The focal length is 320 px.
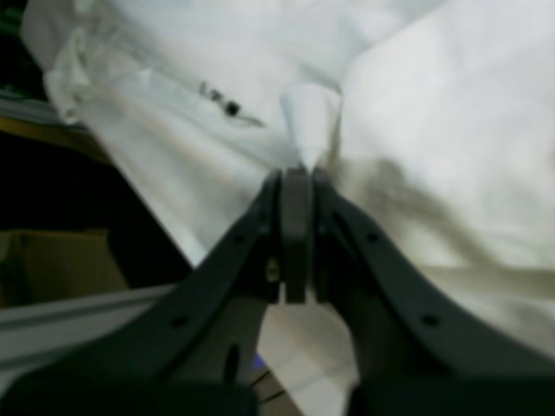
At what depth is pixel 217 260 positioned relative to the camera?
0.078 m

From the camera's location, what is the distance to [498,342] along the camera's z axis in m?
0.050

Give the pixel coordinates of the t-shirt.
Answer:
(455,144)

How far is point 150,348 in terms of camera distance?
55 millimetres

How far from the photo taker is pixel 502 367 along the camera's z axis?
0.046 meters

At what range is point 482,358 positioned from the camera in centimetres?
4.8

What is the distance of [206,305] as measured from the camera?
6.5 cm
